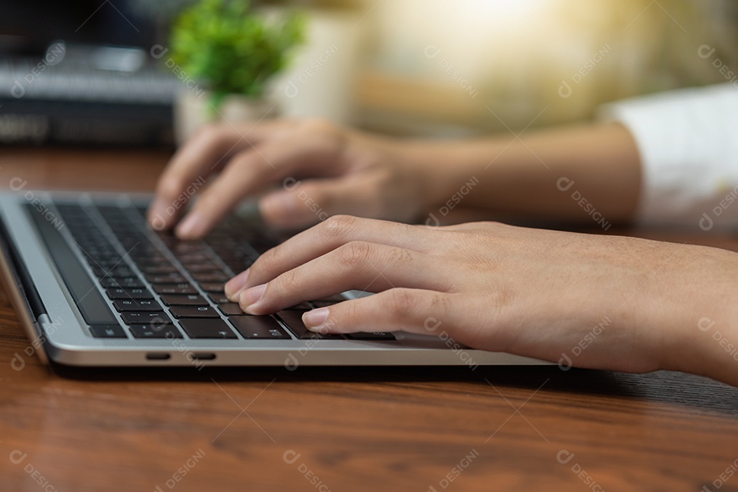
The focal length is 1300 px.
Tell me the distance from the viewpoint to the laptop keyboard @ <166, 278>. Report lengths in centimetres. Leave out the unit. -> 59.7
